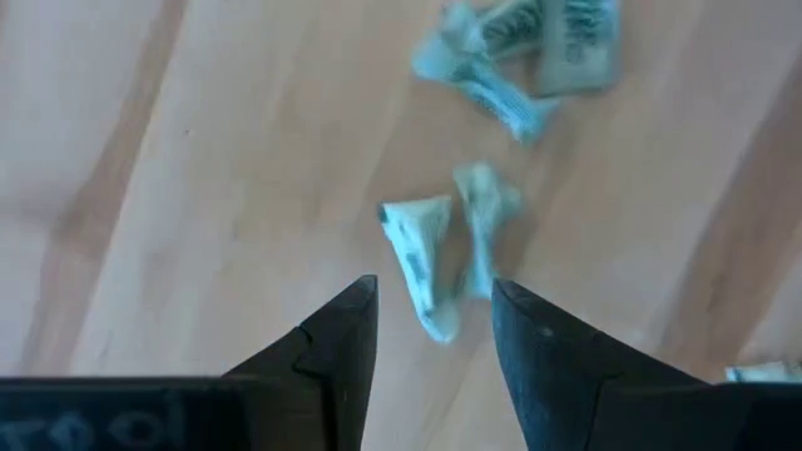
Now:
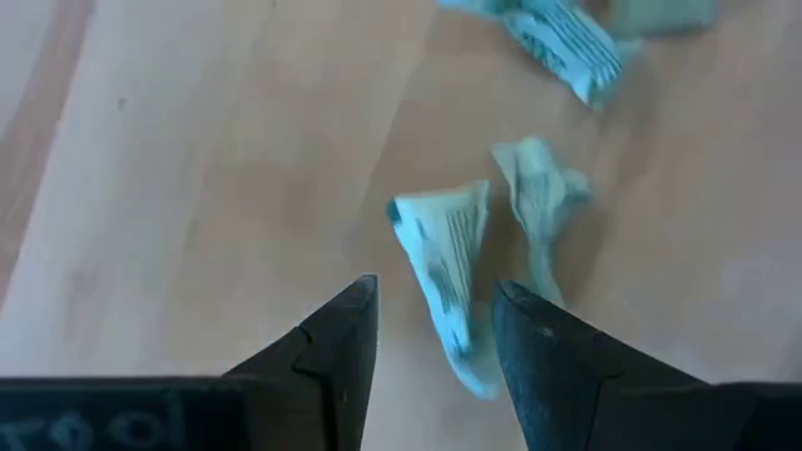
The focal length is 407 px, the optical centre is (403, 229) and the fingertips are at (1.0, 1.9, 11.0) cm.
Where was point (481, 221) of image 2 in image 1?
[443, 222]
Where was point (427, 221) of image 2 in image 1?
[406, 222]
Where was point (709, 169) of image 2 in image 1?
[609, 188]
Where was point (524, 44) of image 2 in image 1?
[476, 101]
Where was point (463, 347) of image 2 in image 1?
[428, 308]
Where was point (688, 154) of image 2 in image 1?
[594, 177]
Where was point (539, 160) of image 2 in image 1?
[485, 181]
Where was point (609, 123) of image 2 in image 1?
[538, 154]
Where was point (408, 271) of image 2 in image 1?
[392, 255]
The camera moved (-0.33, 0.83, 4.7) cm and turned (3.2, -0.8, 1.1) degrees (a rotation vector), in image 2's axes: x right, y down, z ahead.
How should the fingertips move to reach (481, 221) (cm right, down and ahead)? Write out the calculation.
In image 1: (443, 222)
Lens distortion: small
Without the rotation = (443, 222) rotated by (-3.2, 0.8, -1.1) degrees = (449, 244)
Disparity in x = 449 - 481 = -32 px
Pixels from centre = 449 - 403 = 46 px
Depth = (focal length * move right - pixels from centre * move ahead) / disparity = (407 * (-0.33) - 46 * 4.7) / (-32) = (-134.31 - 216.2) / (-32) = -350.51 / (-32) = 11.0 cm
Right of the camera = (x - centre x) * depth / focal length = (481 - 403) * 11.0 / 407 = 2.1 cm
Down from the camera = (y - centre y) * depth / focal length = (221 - 229) * 11.0 / 407 = -0.2 cm
Offset = (right, down, depth) - fingertips = (2.1, -0.2, 11.0) - (1.0, 1.9, 11.0) = (1.1, -2.1, 0.0) cm
Would the fingertips close on that exact spot? no
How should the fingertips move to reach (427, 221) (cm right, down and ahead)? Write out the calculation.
In image 1: (406, 222)
Lens distortion: small
Without the rotation = (406, 222) rotated by (-3.2, 0.8, -1.1) degrees = (412, 245)
Disparity in y = 245 - 221 = 24 px
Pixels from centre = 245 - 229 = 16 px
Depth = (focal length * move down - pixels from centre * move ahead) / disparity = (407 * 0.83 - 16 * 4.7) / 24 = (337.81 - 75.2) / 24 = 262.61 / 24 = 10.9 cm
Right of the camera = (x - centre x) * depth / focal length = (427 - 403) * 10.9 / 407 = 0.6 cm
Down from the camera = (y - centre y) * depth / focal length = (221 - 229) * 10.9 / 407 = -0.2 cm
Offset = (right, down, depth) - fingertips = (0.6, -0.2, 10.9) - (1.0, 1.9, 11.0) = (-0.4, -2.1, -0.1) cm
Would the fingertips close on that exact spot? no
